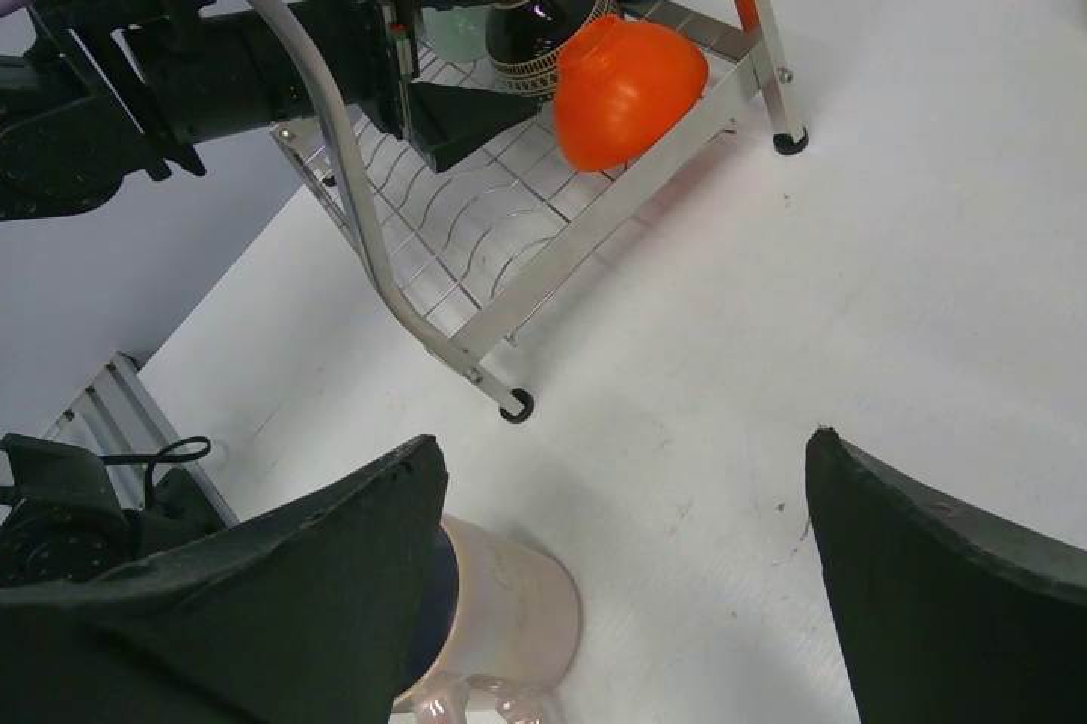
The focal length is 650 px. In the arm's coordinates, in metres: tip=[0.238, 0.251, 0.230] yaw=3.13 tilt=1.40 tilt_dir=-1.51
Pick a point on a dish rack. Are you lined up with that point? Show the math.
Dish rack: pixel (492, 227)
Where the gripper would land if it went straight down: (789, 594)
Gap right in the picture: about -0.168 m
Gap up in the picture: about 0.250 m
Picture right, in the arm's axes = (cos(yaw), sin(yaw)) = (cos(3.13), sin(3.13)) = (-1.000, 0.012)
Picture up, in the arm's axes = (-sin(yaw), cos(yaw)) = (-0.012, -1.000)
Move = gap right * picture right + gap up * picture up = -0.168 * (-1.000, 0.012) + 0.250 * (-0.012, -1.000) = (0.165, -0.252) m
Goal = tip + move = (0.238, 0.251) + (0.165, -0.252) = (0.403, -0.001) m
Distance to move = sqrt(0.165^2 + (-0.252)^2) = 0.301 m
Lined up (within 0.02 m)? 0.301 >= 0.02, so no
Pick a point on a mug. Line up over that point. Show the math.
Mug: pixel (497, 637)
Where the gripper would land if it went straight down: (789, 594)
Gap right in the picture: about -0.110 m
Gap up in the picture: about -0.024 m
Picture right, in the arm's axes = (cos(yaw), sin(yaw)) = (cos(3.13), sin(3.13)) = (-1.000, 0.012)
Picture up, in the arm's axes = (-sin(yaw), cos(yaw)) = (-0.012, -1.000)
Move = gap right * picture right + gap up * picture up = -0.110 * (-1.000, 0.012) + (-0.024) * (-0.012, -1.000) = (0.110, 0.023) m
Goal = tip + move = (0.238, 0.251) + (0.110, 0.023) = (0.348, 0.274) m
Distance to move = sqrt(0.110^2 + 0.023^2) = 0.112 m
Lined up already (within 0.02 m)? 0.112 >= 0.02, so no
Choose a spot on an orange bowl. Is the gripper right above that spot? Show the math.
Orange bowl: pixel (630, 64)
Where the gripper would land if it went straight down: (789, 594)
Gap right in the picture: about -0.039 m
Gap up in the picture: about 0.284 m
Picture right, in the arm's axes = (cos(yaw), sin(yaw)) = (cos(3.13), sin(3.13)) = (-1.000, 0.012)
Picture up, in the arm's axes = (-sin(yaw), cos(yaw)) = (-0.012, -1.000)
Move = gap right * picture right + gap up * picture up = -0.039 * (-1.000, 0.012) + 0.284 * (-0.012, -1.000) = (0.036, -0.284) m
Goal = tip + move = (0.238, 0.251) + (0.036, -0.284) = (0.274, -0.033) m
Distance to move = sqrt(0.036^2 + (-0.284)^2) = 0.286 m
Lined up (within 0.02 m)? 0.286 >= 0.02, so no
